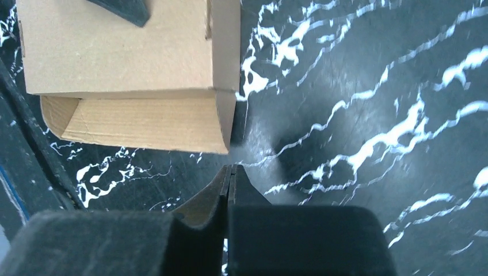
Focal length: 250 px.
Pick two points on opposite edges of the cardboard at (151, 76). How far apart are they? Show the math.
Actual span ~ 18.5 cm
Opposite edges: (25, 76), (239, 76)
Apparent span = 239 - 25 = 214 px
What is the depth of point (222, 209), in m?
0.082
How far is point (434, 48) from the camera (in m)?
0.162
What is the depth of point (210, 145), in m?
0.201
